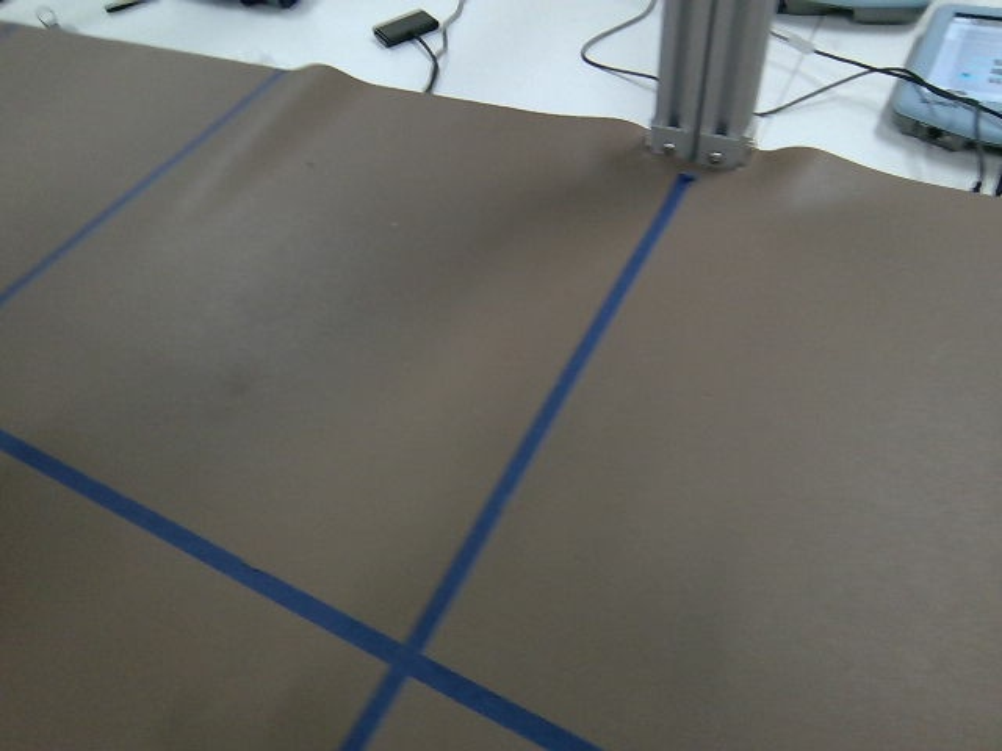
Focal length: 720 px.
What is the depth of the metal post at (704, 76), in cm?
44.8
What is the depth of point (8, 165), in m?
0.618
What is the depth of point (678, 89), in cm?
46.7
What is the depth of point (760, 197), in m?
0.474
